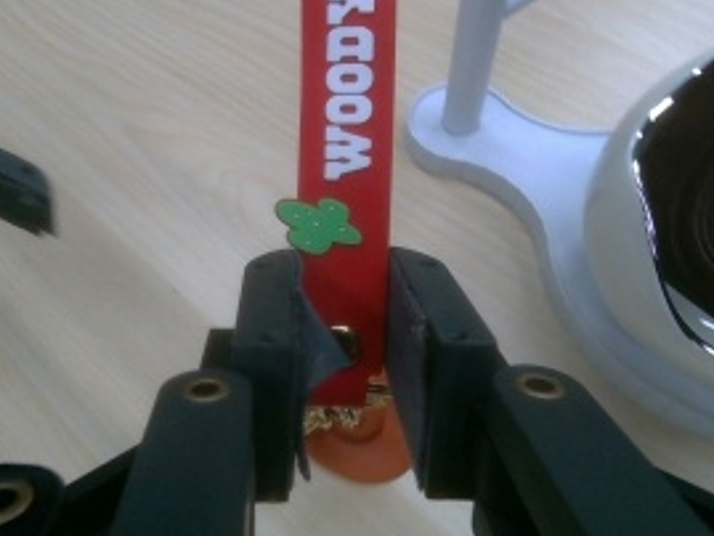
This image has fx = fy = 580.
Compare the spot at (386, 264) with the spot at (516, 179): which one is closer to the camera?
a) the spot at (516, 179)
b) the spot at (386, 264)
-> b
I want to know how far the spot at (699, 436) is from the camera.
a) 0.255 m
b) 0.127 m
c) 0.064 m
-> a
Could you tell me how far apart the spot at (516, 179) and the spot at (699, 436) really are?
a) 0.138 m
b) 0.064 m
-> a
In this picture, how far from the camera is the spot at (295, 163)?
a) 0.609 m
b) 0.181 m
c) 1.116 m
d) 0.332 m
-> d
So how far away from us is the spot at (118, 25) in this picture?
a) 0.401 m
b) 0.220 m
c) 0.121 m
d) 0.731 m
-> a
